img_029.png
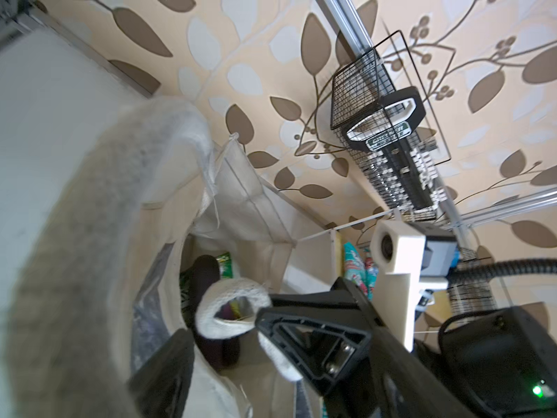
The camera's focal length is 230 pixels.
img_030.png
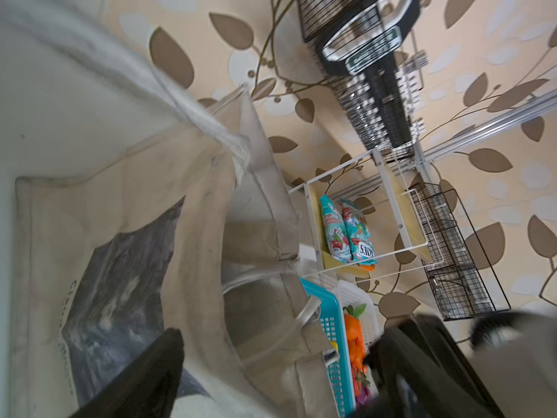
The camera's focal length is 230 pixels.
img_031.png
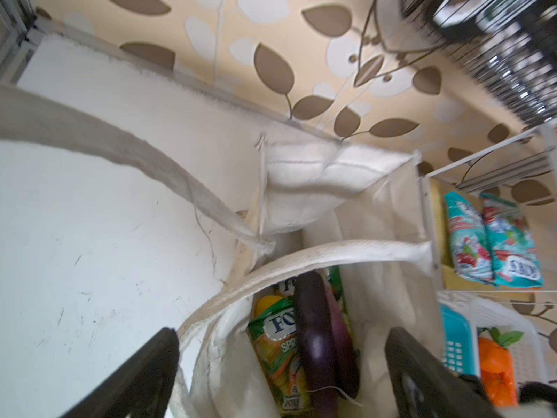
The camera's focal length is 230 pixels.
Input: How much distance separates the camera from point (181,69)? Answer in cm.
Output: around 50 centimeters
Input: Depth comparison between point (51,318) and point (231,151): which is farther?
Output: point (231,151)
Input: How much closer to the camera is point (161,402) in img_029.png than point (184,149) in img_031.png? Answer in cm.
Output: 37 centimeters
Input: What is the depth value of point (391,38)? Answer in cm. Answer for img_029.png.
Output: around 43 centimeters
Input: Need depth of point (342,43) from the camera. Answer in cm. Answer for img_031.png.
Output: around 42 centimeters
